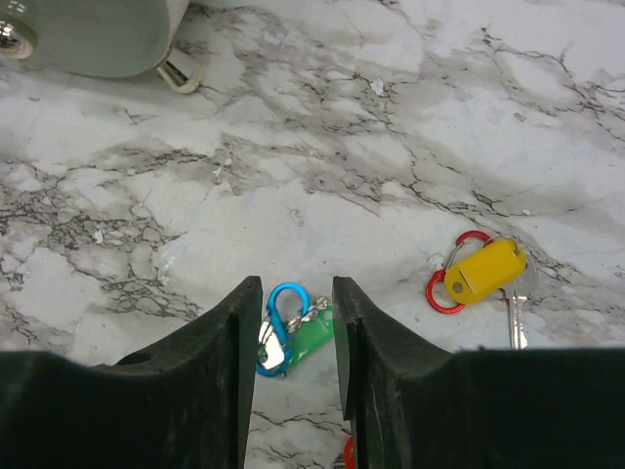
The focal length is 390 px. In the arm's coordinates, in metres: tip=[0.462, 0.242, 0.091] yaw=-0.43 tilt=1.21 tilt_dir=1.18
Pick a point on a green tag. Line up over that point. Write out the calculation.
Green tag: at (315, 332)
Spot straight below the gripper: (314, 309)
Error right in the picture ≈ 0.000 m
Error up in the picture ≈ -0.013 m
Picture right, in the arm's axes = (cos(yaw), sin(yaw)) = (cos(-0.43), sin(-0.43)) = (0.909, -0.417)
Picture up, in the arm's axes = (-sin(yaw), cos(yaw)) = (0.417, 0.909)
Move = error right · picture right + error up · picture up = 0.000 · (0.909, -0.417) + (-0.013) · (0.417, 0.909) = (-0.005, -0.012) m
New position = tip + move = (0.462, 0.242) + (-0.005, -0.012) = (0.457, 0.230) m
Distance to move = √((-0.005)² + (-0.012)²) = 0.013 m
Already lined up (within 0.02 m)? 0.013 < 0.02, so yes
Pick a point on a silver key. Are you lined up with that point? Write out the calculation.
Silver key: at (518, 290)
Spot straight below the gripper: (314, 309)
Error right in the picture ≈ 0.112 m
Error up in the picture ≈ 0.006 m
Picture right, in the arm's axes = (cos(yaw), sin(yaw)) = (cos(-0.43), sin(-0.43)) = (0.909, -0.417)
Picture up, in the arm's axes = (-sin(yaw), cos(yaw)) = (0.417, 0.909)
Move = error right · picture right + error up · picture up = 0.112 · (0.909, -0.417) + 0.006 · (0.417, 0.909) = (0.104, -0.041) m
New position = tip + move = (0.462, 0.242) + (0.104, -0.041) = (0.566, 0.201) m
Distance to move = √(0.104² + (-0.041)²) = 0.112 m
Lined up (within 0.02 m)? 0.112 ≥ 0.02, so no
